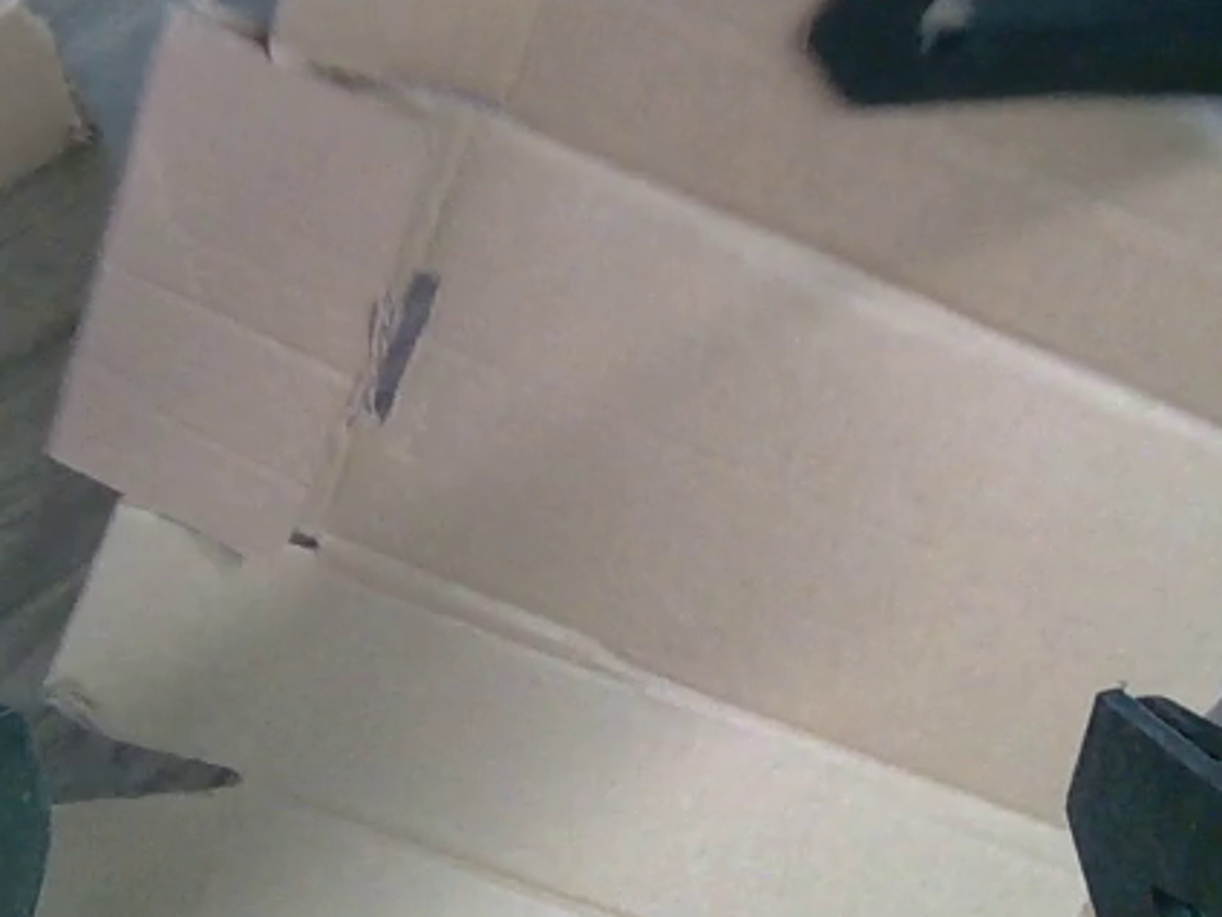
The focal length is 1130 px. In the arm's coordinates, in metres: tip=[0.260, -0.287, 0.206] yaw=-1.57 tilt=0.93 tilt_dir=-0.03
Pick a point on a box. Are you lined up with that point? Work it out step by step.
Box: at (704, 451)
Going straight down, the gripper lands at: (536, 887)
Offset right in the picture ≈ 0.030 m
Offset up in the picture ≈ 0.069 m
Picture right, in the arm's axes = (cos(yaw), sin(yaw)) = (cos(-1.57), sin(-1.57)) = (0.001, -1.000)
Picture up, in the arm's axes = (-sin(yaw), cos(yaw)) = (1.000, 0.001)
Move = offset right * picture right + offset up * picture up = 0.030 * (0.001, -1.000) + 0.069 * (1.000, 0.001) = (0.069, -0.030) m
New position = tip + move = (0.260, -0.287) + (0.069, -0.030) = (0.329, -0.317) m
Distance to move = sqrt(0.069^2 + (-0.030)^2) = 0.075 m
Lined up (within 0.02 m)? 0.075 >= 0.02, so no
